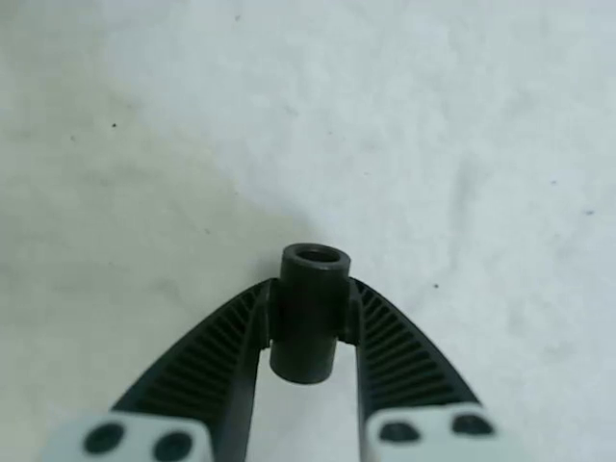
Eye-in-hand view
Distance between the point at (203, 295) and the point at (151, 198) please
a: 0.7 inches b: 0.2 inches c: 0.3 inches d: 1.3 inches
d: 1.3 inches
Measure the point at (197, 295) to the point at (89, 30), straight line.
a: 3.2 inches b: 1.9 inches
a: 3.2 inches
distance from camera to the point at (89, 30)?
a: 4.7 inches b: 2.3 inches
a: 4.7 inches
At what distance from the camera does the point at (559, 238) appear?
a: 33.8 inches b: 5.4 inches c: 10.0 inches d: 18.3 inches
b: 5.4 inches
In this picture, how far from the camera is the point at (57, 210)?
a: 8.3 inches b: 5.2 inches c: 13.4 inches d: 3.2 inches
b: 5.2 inches
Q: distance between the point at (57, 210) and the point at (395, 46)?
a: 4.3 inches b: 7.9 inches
a: 4.3 inches
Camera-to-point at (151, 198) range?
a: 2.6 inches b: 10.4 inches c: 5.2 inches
c: 5.2 inches
